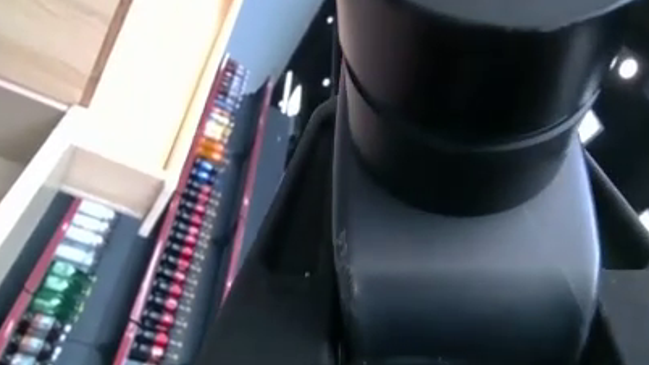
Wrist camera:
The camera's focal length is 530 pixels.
### Camera distance of point (29, 244)? Answer in a sentence.
Point (29, 244) has a depth from the camera of 32.4 inches.

### How far into the scene is point (160, 112), counting from the camera? Answer in a sentence.
The distance from the camera to point (160, 112) is 47.0 inches.

### What's the depth to point (7, 278)? Answer in a sentence.
Point (7, 278) sits 30.4 inches from the camera.

### I'd like the distance from the camera to point (141, 306). Answer in a sentence.
By my estimate, point (141, 306) is 32.1 inches from the camera.

